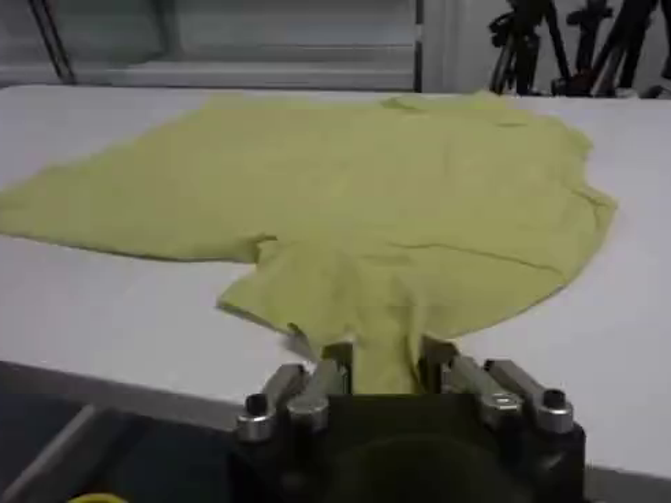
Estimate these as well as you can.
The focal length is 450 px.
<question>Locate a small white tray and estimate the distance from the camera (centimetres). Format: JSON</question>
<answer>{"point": null, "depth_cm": null}</answer>
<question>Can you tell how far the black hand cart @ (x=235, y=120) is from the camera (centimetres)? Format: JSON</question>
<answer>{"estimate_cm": null}</answer>
<question>the depth at the point at (x=595, y=79) (centimetres)? Format: JSON</question>
<answer>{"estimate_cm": 108.4}</answer>
